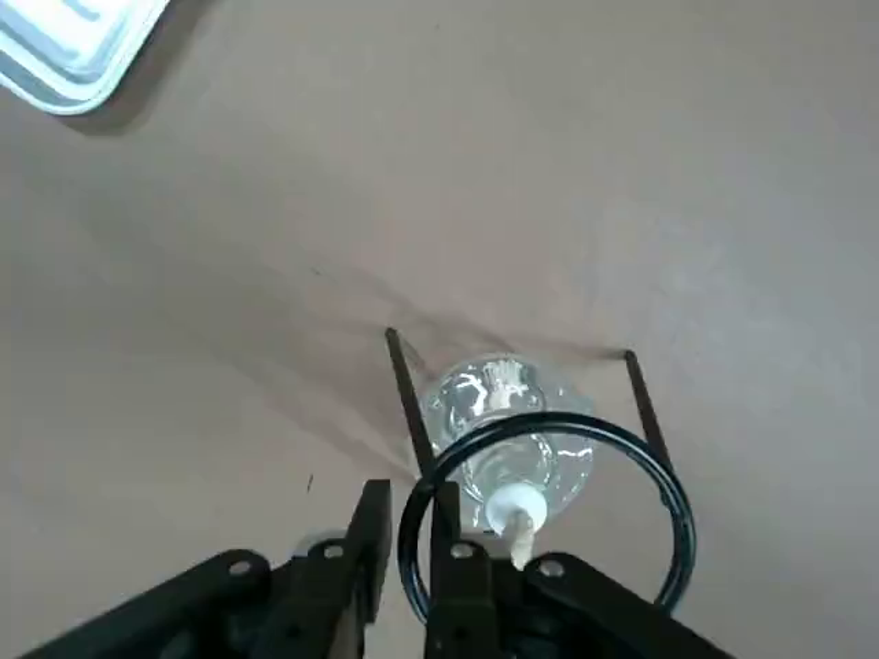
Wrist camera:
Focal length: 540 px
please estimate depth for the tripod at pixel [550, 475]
Roughly 8 in

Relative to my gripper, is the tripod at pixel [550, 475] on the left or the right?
Right

